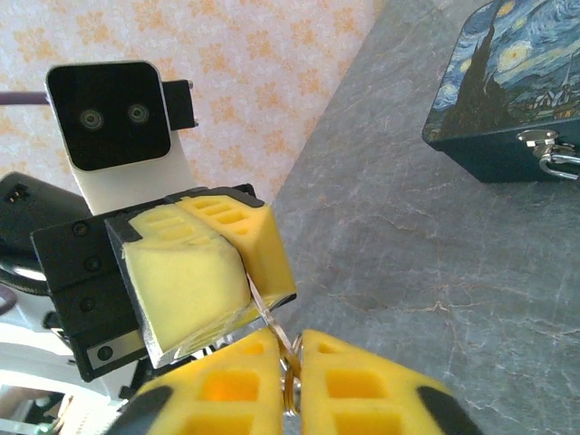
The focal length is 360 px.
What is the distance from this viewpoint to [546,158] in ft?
0.724

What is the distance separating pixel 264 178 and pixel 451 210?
483mm

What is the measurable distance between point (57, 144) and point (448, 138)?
0.640 metres

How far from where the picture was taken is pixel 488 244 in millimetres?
277

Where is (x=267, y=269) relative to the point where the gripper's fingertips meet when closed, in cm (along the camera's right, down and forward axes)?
(-0.8, -2.0, 0.8)

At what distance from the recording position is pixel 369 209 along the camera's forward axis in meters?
0.424

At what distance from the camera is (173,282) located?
0.316 ft

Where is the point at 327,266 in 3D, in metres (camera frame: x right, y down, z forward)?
(0.042, 0.066, 0.445)

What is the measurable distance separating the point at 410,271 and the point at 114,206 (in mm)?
263

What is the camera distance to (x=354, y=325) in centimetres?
36.0

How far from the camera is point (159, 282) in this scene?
0.098m

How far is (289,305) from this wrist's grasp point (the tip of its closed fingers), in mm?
394

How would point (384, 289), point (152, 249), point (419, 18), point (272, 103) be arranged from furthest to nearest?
point (272, 103), point (419, 18), point (384, 289), point (152, 249)

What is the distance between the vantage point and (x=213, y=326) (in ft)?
0.312

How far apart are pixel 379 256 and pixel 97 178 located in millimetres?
291

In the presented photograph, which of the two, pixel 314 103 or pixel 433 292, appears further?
pixel 314 103

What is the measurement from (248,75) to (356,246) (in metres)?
0.441

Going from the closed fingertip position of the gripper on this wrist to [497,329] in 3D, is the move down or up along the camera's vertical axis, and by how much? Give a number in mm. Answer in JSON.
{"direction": "down", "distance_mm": 44}

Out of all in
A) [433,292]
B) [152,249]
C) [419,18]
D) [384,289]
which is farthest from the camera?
[419,18]

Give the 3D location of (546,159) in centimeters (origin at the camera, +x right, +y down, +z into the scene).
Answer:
(15.9, -3.4, 22.2)

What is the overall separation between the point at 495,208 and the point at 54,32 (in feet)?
2.251

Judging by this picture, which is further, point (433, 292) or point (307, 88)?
point (307, 88)

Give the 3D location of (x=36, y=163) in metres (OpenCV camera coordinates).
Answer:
(-0.448, -0.089, 0.612)

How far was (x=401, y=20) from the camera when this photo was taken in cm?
57.6

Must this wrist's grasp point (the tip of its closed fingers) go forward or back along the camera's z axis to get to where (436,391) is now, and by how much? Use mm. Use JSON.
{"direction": "back", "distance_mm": 31}

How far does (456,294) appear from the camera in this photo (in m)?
0.281
